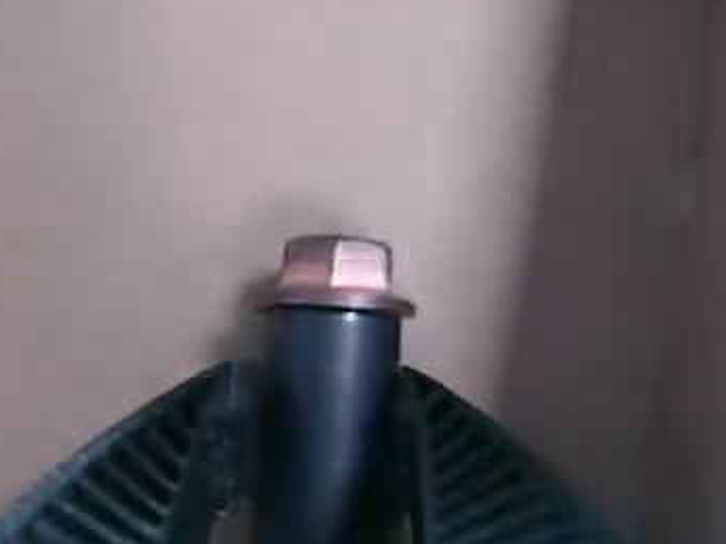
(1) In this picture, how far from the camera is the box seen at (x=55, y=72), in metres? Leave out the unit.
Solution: 0.145
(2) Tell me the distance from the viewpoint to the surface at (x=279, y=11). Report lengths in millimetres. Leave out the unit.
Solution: 144
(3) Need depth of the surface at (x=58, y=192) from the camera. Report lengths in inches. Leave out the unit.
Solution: 5.6
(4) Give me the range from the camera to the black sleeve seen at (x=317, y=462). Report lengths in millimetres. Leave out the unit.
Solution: 118
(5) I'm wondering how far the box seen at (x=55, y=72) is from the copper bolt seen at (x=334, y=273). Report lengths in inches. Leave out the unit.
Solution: 2.4
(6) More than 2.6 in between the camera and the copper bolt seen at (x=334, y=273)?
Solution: Yes
